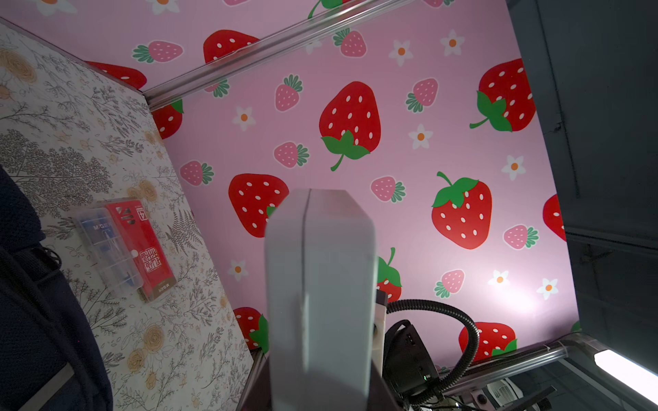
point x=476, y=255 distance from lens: 65.9 cm
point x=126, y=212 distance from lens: 39.9 cm
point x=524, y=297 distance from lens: 67.4 cm
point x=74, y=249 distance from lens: 30.6 cm
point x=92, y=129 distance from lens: 39.3 cm
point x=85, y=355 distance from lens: 22.3 cm
